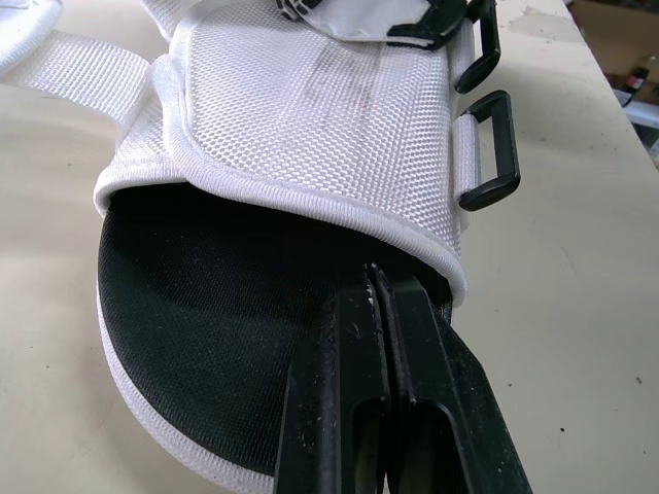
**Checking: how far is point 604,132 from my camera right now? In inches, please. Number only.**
8.4

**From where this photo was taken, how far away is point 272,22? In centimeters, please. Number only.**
13.7

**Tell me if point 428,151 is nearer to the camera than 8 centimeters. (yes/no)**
no

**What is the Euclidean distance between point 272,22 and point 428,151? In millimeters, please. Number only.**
74

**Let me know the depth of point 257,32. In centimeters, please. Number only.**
13.7

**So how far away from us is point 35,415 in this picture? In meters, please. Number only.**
0.093

